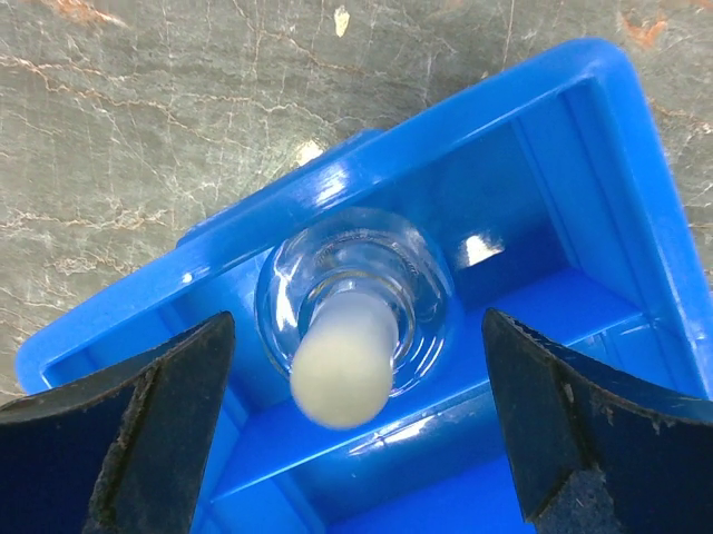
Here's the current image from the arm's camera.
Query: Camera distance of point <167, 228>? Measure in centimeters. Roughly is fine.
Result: It's roughly 21 cm from the lens.
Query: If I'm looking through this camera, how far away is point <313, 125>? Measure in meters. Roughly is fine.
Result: 0.19 m, roughly.
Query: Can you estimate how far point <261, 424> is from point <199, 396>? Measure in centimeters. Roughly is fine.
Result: About 10 cm, straight-line.
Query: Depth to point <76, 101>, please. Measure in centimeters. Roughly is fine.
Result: Close to 19 cm.
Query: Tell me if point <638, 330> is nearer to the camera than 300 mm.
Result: yes
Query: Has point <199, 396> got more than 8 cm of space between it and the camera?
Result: yes
